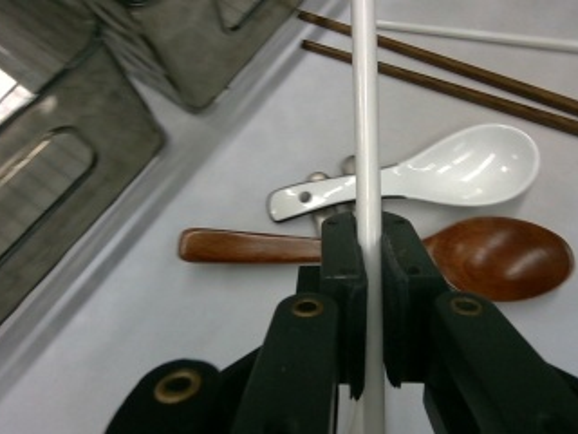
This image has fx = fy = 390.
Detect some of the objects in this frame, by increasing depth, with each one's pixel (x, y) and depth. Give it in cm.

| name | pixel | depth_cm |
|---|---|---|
| brown wooden spoon | [501, 259] | 17.9 |
| transparent gray plastic container | [188, 51] | 17.9 |
| white ceramic spoon | [490, 163] | 19.7 |

